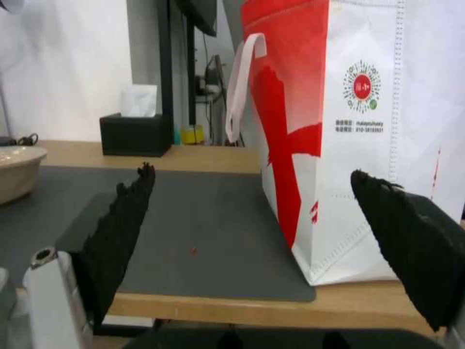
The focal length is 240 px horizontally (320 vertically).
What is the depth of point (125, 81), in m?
0.899
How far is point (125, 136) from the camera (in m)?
0.773
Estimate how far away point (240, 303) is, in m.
0.307
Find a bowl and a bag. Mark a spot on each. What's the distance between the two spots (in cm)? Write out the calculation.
Bowl: at (17, 167), depth: about 46.8 cm
Bag: at (363, 145), depth: about 28.6 cm
Difference across the image: about 59.3 cm
Depth difference = 46.8 - 28.6 = 18.2 cm
Straight-line distance = sqrt(difference across the image^2 + depth difference^2) = sqrt(59.3^2 + 18.2^2) = 62.0 cm
